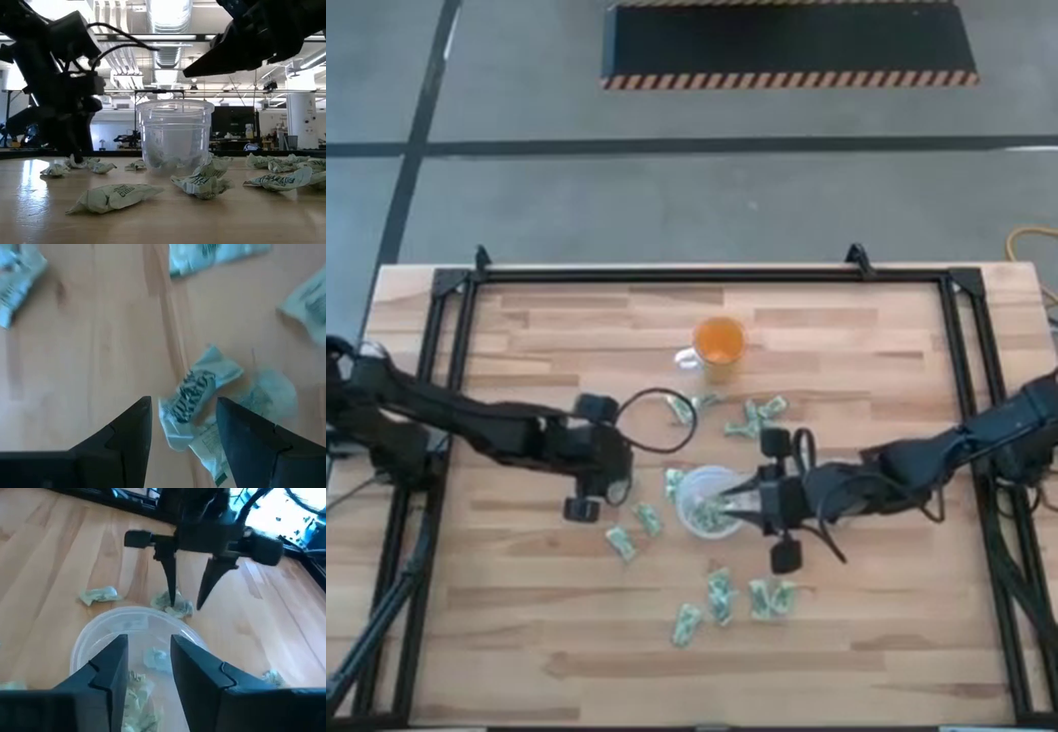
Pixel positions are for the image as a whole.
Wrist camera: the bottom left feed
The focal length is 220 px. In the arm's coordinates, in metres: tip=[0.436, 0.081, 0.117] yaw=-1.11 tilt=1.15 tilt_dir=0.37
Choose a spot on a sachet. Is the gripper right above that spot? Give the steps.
Sachet: at (155, 656)
Going straight down, the gripper lands at: (117, 727)
Error right in the image ≈ 0.039 m
Error up in the image ≈ 0.077 m
Image right, in the arm's axes = (cos(yaw), sin(yaw)) = (cos(-1.11), sin(-1.11)) = (0.445, -0.896)
Image up, in the arm's axes = (-sin(yaw), cos(yaw)) = (0.896, 0.445)
Move = error right · image right + error up · image up = 0.039 · (0.445, -0.896) + 0.077 · (0.896, 0.445) = (0.086, -0.001) m
Target = tip + move = (0.436, 0.081) + (0.086, -0.001) = (0.522, 0.080) m
Distance to move = √(0.086² + (-0.001)²) = 0.086 m
Lined up (within 0.02 m)? 0.086 ≥ 0.02, so no
